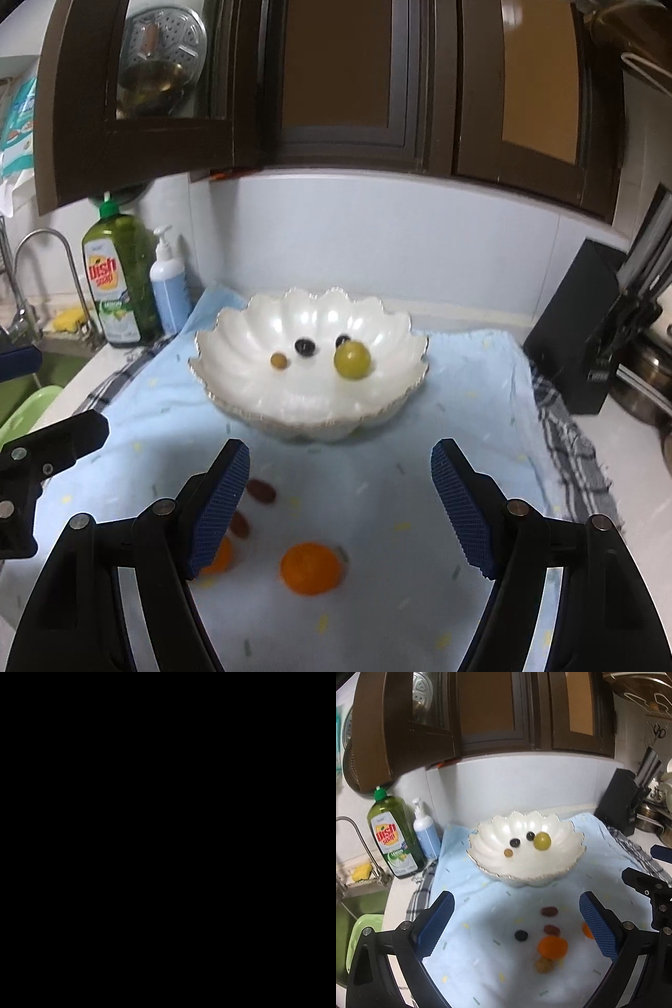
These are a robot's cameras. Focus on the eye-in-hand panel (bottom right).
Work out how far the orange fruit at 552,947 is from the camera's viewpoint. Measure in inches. 7.3 inches
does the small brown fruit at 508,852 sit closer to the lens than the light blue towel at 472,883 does no
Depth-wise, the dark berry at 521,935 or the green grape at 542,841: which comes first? the dark berry
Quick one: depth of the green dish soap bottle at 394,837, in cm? 32.5 centimetres
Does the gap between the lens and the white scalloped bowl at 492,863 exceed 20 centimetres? yes
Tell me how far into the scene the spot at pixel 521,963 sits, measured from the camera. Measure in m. 0.196 metres
